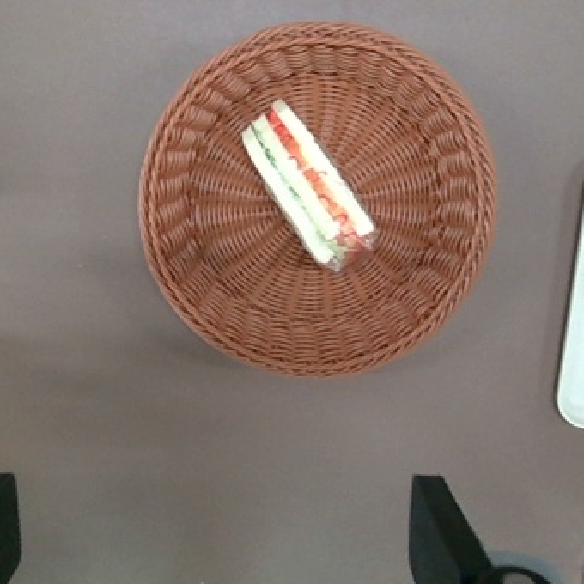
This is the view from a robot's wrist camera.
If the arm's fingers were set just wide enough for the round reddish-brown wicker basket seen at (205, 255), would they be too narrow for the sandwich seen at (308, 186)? no
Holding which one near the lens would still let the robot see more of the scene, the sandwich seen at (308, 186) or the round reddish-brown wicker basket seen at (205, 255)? the sandwich
